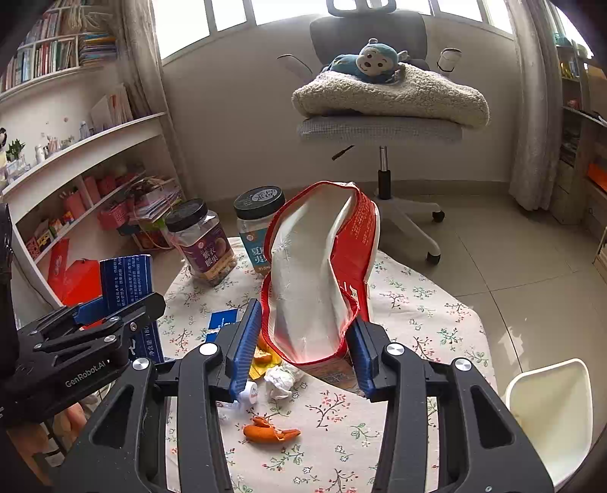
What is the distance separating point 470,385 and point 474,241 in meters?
1.021

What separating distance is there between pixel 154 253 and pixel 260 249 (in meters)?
1.118

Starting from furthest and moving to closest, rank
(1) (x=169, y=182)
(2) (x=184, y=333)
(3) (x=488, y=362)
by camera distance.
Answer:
(1) (x=169, y=182) → (2) (x=184, y=333) → (3) (x=488, y=362)

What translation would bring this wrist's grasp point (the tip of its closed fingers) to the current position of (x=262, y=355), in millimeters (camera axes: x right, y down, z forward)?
(-60, 119, 181)

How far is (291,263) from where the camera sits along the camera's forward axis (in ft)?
0.372

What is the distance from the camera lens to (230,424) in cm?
23.6

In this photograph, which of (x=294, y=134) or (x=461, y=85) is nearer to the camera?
(x=461, y=85)

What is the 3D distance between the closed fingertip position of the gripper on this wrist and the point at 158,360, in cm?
12.1

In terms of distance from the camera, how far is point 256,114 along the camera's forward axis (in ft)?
3.508

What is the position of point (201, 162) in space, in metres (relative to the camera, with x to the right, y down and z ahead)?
(-0.615, -0.513, 1.246)

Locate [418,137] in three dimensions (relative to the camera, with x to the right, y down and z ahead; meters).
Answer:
(0.288, -0.278, 0.491)

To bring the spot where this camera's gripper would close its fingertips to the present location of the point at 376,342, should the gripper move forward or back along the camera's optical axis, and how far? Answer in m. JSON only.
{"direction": "back", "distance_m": 0.046}

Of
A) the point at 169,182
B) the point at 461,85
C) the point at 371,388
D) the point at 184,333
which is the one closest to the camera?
the point at 371,388

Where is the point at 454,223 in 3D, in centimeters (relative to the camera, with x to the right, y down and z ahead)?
(70.4, -11.4, 92.6)

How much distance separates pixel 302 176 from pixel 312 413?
1191mm

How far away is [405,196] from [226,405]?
128.3cm

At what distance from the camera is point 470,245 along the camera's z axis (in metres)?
0.791

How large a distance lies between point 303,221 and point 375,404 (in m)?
0.255

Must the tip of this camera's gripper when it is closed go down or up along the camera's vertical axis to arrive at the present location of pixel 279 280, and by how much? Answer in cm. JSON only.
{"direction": "up", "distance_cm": 2.1}

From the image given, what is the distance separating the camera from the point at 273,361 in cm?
30.7

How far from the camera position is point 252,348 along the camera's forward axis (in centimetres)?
9.2

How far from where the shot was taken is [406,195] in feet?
3.997

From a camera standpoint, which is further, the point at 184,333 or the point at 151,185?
the point at 151,185

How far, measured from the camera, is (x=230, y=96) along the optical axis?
1.011 meters

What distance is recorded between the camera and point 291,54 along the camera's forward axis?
2.818 feet

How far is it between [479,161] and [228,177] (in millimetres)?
1511

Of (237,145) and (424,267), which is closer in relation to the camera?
(424,267)
